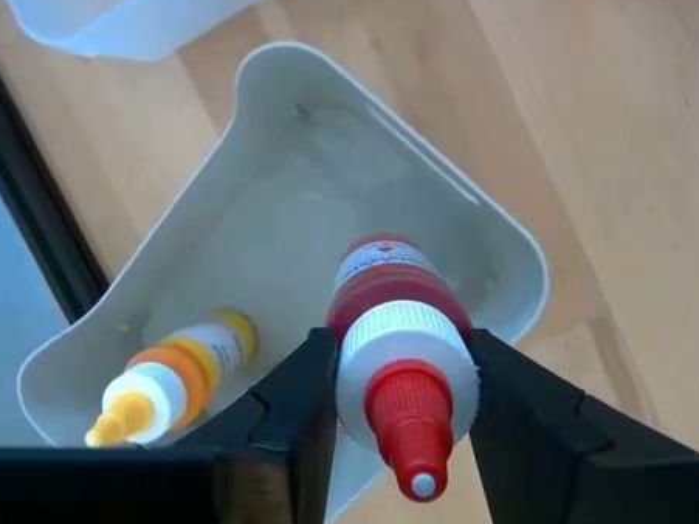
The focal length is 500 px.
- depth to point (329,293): 26.6 cm
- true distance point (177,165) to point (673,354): 27.2 cm
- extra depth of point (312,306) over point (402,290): 15.9 cm
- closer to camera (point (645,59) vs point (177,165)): point (645,59)
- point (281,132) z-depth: 25.1 cm
